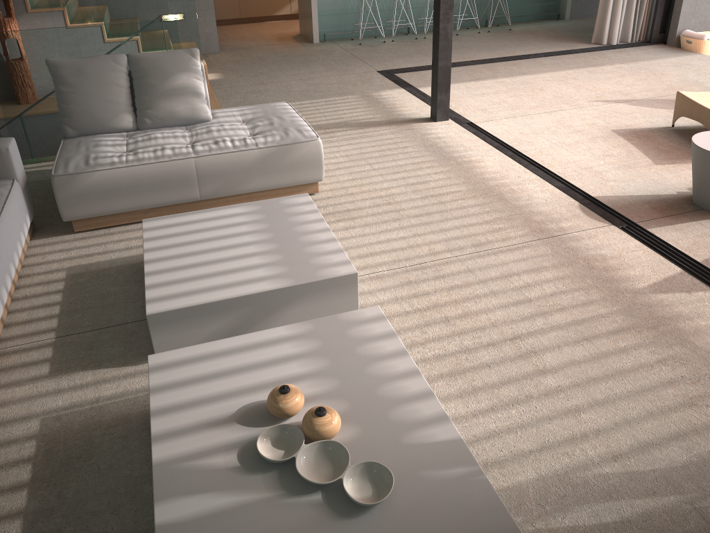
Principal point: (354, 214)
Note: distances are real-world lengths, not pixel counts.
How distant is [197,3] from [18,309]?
5748mm

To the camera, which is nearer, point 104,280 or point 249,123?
point 104,280

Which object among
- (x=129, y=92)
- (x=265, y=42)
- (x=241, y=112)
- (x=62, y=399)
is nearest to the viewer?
(x=62, y=399)

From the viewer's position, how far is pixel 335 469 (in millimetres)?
1761

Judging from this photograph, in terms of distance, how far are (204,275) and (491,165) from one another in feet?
7.99

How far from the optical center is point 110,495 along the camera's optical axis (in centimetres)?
200

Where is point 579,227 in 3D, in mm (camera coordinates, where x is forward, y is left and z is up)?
(3534, -1294, -71)

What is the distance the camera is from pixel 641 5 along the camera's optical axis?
306 inches

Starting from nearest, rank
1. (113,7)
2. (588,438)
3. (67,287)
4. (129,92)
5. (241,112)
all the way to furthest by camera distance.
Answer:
1. (588,438)
2. (67,287)
3. (129,92)
4. (241,112)
5. (113,7)

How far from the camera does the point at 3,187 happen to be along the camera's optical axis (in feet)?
10.7

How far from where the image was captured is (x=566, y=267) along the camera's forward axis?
10.3ft

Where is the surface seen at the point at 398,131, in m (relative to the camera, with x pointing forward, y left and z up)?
(5.10, -0.36, 0.69)

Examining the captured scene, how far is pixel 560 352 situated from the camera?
256 cm

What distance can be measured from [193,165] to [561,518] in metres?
2.67

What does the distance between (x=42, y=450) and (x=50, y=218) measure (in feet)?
6.59

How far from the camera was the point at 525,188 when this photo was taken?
403 cm

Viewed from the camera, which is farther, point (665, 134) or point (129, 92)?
point (665, 134)

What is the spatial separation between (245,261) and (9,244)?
1198 mm

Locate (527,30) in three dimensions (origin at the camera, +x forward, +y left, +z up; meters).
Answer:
(8.82, -2.49, 2.65)

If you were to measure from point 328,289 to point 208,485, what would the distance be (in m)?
1.10

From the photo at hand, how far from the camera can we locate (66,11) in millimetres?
6112

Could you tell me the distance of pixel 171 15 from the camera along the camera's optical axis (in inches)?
256
